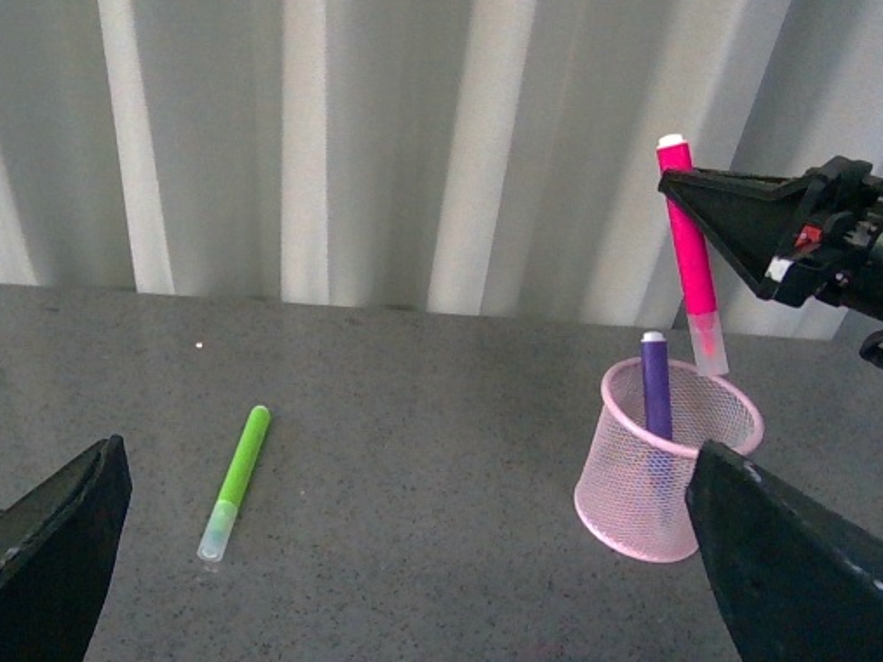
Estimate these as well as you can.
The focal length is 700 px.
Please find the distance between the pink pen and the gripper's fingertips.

about 30.2 centimetres

